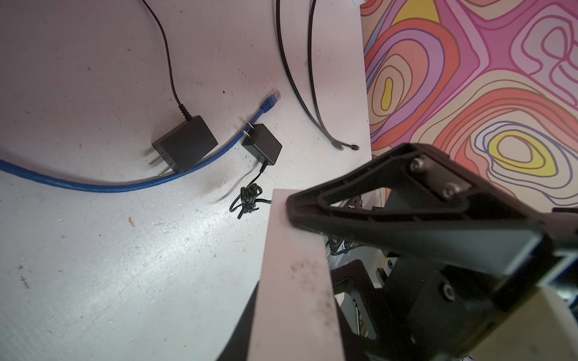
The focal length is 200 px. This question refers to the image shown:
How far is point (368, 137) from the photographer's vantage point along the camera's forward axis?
2.183 feet

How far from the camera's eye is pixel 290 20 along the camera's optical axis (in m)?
0.34

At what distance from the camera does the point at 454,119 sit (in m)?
0.58

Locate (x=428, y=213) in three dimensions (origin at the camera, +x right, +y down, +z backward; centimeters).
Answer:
(4.9, 1.2, -7.2)

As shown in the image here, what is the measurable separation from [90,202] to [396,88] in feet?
2.42

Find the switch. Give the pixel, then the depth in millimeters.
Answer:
(294, 281), 67 millimeters

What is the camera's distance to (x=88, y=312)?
17.2 cm

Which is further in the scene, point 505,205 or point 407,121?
point 407,121

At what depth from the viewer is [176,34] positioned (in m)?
0.21

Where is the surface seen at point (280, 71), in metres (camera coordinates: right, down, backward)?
(-0.018, -0.162, -0.332)

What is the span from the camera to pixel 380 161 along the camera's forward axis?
10.2 centimetres

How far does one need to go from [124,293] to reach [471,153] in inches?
31.59

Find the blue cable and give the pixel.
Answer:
[94, 188]

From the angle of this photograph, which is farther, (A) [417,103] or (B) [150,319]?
(A) [417,103]

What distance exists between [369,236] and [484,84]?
0.68 metres

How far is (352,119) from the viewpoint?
22.12 inches

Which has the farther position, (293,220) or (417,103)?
(417,103)

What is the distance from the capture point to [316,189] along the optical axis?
0.09 meters

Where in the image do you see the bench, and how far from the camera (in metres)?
[94,281], 0.174 metres

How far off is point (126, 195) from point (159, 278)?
0.294 feet
